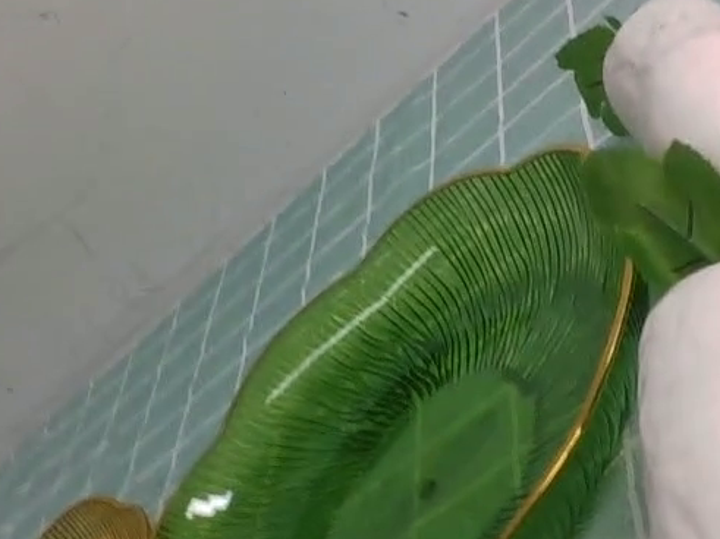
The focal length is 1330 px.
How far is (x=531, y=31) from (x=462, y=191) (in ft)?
0.660

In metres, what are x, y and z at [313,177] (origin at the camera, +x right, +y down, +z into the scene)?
(-0.029, -0.057, 0.831)

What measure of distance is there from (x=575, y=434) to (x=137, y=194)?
53.7 centimetres

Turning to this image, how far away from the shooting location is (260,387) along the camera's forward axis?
564 millimetres

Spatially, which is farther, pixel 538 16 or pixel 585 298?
pixel 538 16

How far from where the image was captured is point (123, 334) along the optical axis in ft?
2.979

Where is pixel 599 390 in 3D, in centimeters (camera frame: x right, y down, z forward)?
(6.5, 3.3, 36.1)

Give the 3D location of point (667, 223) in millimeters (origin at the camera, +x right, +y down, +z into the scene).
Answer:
(90, -13, 390)

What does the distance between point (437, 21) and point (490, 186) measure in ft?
0.935

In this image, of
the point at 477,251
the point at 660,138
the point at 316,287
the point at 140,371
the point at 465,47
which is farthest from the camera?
the point at 140,371

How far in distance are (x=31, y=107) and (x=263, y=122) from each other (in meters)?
0.140

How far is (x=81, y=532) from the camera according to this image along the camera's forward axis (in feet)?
2.034

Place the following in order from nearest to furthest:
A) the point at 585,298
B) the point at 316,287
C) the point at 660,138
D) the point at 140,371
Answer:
1. the point at 660,138
2. the point at 585,298
3. the point at 316,287
4. the point at 140,371

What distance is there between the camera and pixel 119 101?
0.811m

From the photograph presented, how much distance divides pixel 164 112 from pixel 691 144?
47.0 cm

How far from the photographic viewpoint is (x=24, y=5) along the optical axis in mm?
778

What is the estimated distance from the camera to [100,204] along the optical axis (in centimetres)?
85.2

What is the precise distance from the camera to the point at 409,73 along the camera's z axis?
79.5cm

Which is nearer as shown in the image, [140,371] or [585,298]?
[585,298]

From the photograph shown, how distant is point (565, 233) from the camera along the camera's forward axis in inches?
18.91

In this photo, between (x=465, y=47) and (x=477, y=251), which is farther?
(x=465, y=47)

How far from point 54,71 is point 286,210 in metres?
0.160

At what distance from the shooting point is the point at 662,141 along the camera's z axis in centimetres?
41.4
